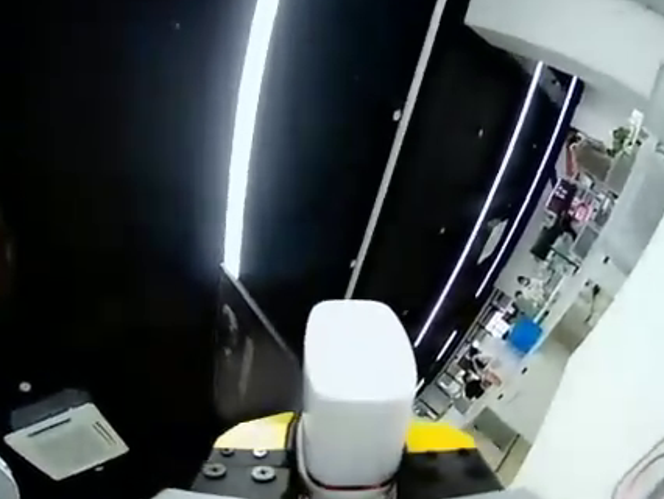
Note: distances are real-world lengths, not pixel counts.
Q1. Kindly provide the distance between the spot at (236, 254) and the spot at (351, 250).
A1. Approximately 1.454 m.

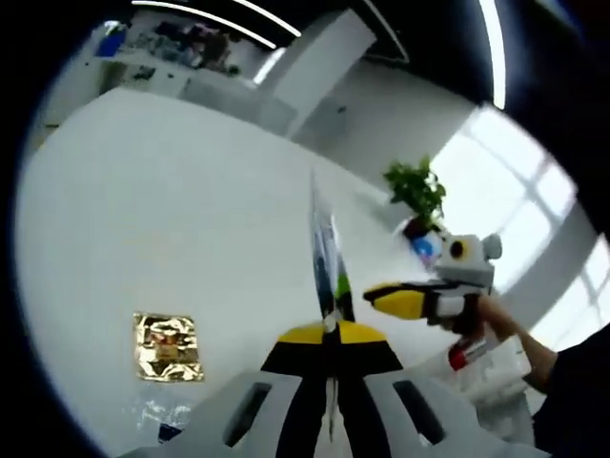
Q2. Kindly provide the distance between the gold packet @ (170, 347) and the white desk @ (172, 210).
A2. Approximately 0.180 m.

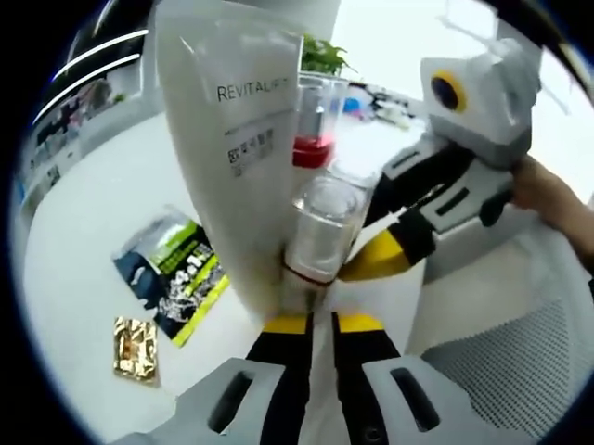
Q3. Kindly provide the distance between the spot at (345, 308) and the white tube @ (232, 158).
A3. Approximately 0.159 m.

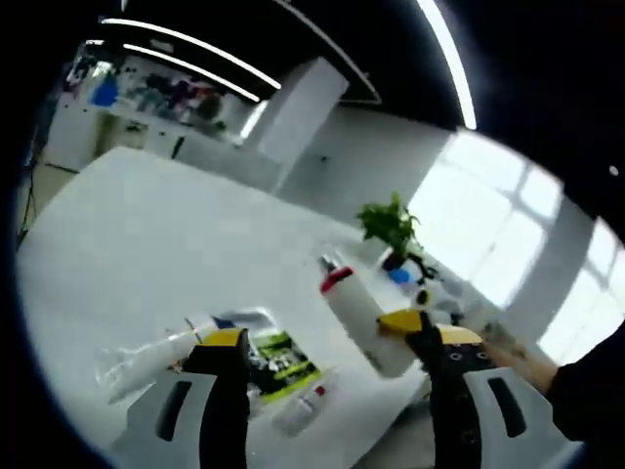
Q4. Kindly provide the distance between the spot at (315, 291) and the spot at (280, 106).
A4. Approximately 2.556 m.

